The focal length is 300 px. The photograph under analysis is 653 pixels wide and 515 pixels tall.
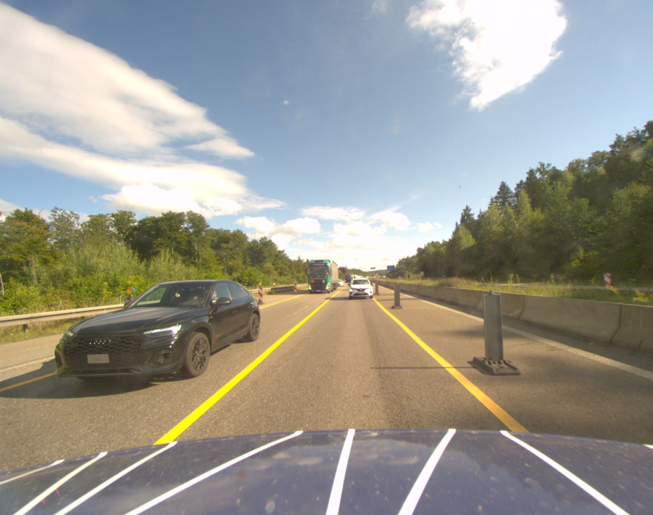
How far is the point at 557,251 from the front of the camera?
38.1 metres

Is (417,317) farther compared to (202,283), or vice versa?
(202,283)

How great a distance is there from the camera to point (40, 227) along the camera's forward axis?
1881 inches

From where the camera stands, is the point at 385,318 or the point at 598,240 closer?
the point at 385,318

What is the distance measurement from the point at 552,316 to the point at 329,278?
25.5 metres

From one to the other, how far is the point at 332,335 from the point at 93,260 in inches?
1342

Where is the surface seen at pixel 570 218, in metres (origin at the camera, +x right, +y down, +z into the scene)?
(33.33, -5.31, 38.08)

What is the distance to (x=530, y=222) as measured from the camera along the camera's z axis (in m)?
43.6

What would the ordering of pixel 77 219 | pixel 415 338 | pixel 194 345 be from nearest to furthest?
pixel 194 345
pixel 415 338
pixel 77 219

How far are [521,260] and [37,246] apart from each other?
221 feet

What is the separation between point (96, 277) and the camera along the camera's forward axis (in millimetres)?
29630

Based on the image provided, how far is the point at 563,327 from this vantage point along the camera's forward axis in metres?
7.02

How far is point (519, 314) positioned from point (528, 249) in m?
38.7

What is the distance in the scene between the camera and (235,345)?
258 inches

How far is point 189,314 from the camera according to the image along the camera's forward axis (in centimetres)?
564

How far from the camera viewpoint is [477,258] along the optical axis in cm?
6562

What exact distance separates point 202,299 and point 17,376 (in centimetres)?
346

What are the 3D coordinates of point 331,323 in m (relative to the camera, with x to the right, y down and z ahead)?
(0.24, 2.54, 11.06)

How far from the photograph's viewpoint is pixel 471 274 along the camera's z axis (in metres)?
69.0

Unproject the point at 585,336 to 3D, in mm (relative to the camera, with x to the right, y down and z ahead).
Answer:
(6024, 1835, 6226)

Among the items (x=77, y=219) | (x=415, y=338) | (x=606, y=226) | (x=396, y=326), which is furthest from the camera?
(x=77, y=219)

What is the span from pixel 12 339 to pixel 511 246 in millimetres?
55738
